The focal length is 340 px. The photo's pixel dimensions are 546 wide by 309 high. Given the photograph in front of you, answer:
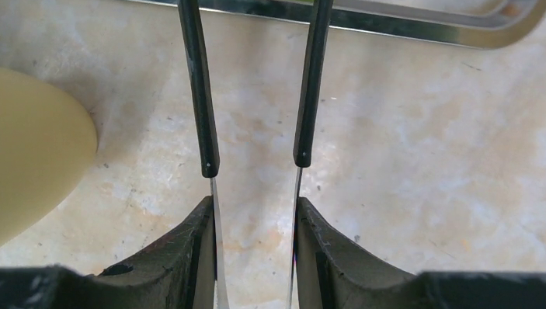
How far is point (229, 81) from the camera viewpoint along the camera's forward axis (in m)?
0.199

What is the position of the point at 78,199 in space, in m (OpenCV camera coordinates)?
(-0.121, 0.028, 0.206)

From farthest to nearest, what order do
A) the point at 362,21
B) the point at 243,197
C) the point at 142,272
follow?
the point at 243,197
the point at 362,21
the point at 142,272

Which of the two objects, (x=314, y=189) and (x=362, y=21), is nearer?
(x=362, y=21)

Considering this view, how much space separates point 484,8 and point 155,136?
209mm

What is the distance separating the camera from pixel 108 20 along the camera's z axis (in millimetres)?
188

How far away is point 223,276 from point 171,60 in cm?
14.0

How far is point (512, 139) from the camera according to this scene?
0.708ft

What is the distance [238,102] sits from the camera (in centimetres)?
20.1

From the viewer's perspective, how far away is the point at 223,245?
0.217m

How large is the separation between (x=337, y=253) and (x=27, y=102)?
0.428ft

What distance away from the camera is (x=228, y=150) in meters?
0.206

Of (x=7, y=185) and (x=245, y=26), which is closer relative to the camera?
(x=7, y=185)

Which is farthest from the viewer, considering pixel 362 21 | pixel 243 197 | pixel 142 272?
pixel 243 197

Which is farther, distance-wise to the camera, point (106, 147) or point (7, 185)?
point (106, 147)

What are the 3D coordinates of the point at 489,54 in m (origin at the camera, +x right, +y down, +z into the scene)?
(0.132, -0.061, 0.205)

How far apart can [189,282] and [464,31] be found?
201 millimetres

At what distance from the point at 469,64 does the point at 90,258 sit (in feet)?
0.878

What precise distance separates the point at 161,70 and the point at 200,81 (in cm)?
10.0

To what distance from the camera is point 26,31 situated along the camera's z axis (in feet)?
0.611

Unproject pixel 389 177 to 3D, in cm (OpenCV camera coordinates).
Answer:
(7.4, 1.5, 21.6)

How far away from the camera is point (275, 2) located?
0.606 ft

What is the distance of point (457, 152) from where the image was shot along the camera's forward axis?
0.215m
